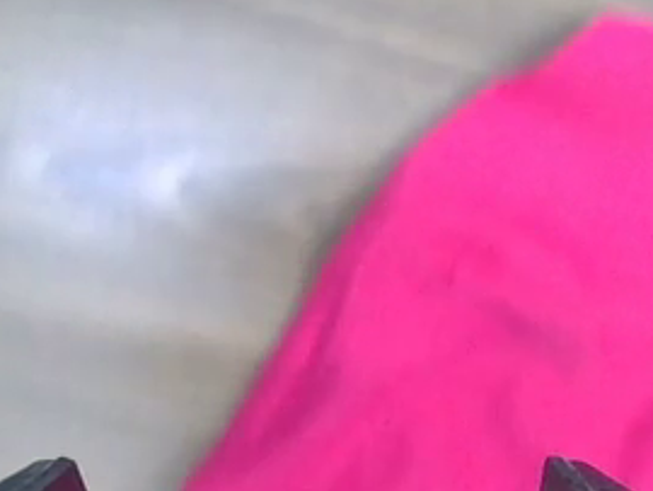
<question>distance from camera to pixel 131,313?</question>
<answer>25.6 cm</answer>
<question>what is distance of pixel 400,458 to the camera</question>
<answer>25.6 cm</answer>
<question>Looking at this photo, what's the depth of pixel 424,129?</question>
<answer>25.9 cm</answer>
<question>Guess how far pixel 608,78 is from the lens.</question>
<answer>25.9 cm</answer>
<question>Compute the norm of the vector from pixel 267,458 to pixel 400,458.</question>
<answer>3.7 cm</answer>
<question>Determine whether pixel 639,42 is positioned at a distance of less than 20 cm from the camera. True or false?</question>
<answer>false</answer>
